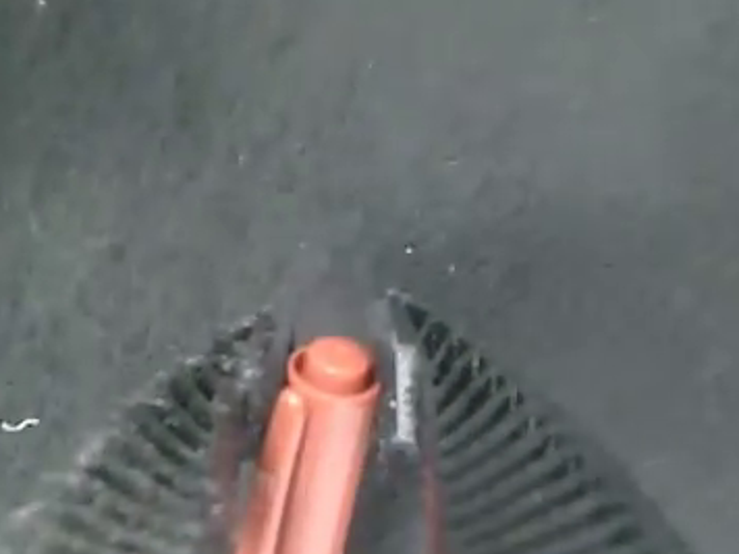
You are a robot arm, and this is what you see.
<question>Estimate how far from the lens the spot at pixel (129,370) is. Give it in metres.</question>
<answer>0.154 metres</answer>
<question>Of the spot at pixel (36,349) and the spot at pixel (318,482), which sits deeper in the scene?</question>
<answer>the spot at pixel (36,349)</answer>
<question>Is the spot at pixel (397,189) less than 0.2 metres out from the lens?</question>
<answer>yes</answer>
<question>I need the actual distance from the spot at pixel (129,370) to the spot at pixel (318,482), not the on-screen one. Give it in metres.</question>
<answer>0.043 metres</answer>
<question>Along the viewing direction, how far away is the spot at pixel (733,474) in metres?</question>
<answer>0.170 metres</answer>
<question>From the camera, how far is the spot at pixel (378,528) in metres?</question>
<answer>0.164 metres</answer>
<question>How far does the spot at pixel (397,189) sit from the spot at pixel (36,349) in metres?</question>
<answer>0.062 metres</answer>
